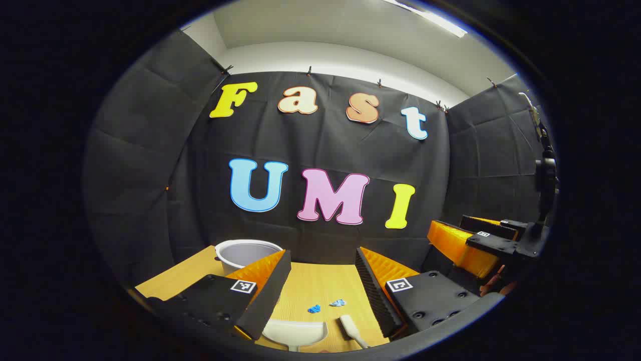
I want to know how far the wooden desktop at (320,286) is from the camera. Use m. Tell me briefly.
The camera sees the wooden desktop at (320,286) at a depth of 0.507m.
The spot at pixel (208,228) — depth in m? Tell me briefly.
The estimated depth of the spot at pixel (208,228) from the camera is 0.648m.
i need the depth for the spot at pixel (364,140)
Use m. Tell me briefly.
From the lens, the spot at pixel (364,140) is about 0.679m away.
